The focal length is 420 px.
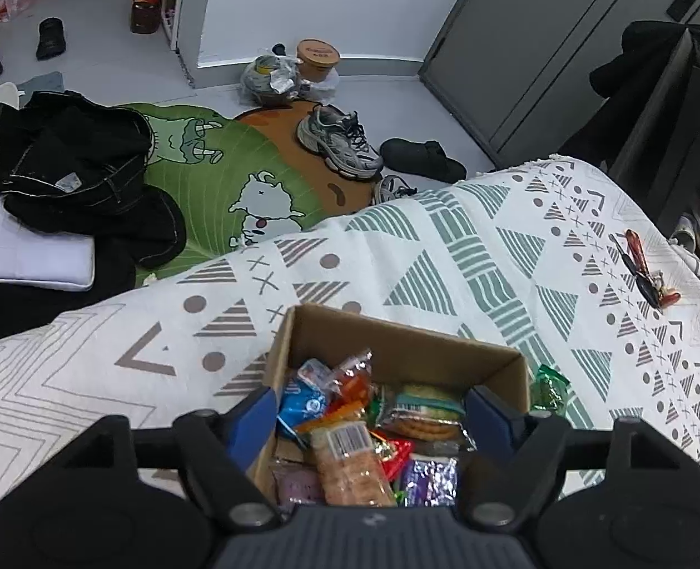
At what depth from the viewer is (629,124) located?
2.240 feet

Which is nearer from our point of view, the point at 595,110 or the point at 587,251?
the point at 587,251

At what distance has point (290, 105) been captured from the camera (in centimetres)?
116.1

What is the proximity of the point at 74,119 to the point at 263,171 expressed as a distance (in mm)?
493

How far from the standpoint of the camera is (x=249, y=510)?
2.39 inches

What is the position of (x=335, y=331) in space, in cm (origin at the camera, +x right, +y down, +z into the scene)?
(-0.9, 2.9, 25.4)

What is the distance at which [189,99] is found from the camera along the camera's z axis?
1079 mm

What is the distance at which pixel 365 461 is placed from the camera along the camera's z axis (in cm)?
23.3

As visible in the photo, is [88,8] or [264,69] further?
[88,8]

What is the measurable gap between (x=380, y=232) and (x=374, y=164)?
2.364 ft

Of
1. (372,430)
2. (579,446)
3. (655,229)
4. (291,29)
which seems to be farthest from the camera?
(291,29)

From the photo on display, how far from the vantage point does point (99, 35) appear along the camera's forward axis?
3.692 ft

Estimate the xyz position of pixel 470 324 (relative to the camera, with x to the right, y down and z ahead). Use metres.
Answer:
(0.115, 0.038, 0.385)

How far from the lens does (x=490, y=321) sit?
39.1 cm

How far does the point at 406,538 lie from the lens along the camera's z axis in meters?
0.053

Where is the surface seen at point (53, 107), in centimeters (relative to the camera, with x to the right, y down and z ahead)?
(-61.7, -36.6, 63.1)

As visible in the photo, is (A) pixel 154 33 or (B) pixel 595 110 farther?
(A) pixel 154 33

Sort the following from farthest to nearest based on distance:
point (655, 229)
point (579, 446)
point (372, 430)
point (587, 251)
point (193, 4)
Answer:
point (193, 4) → point (655, 229) → point (587, 251) → point (372, 430) → point (579, 446)

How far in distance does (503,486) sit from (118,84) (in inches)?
54.95

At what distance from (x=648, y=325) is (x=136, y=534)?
627 millimetres

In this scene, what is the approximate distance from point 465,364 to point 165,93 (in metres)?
1.204

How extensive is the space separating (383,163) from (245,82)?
0.475m

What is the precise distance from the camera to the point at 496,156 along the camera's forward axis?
4.555ft
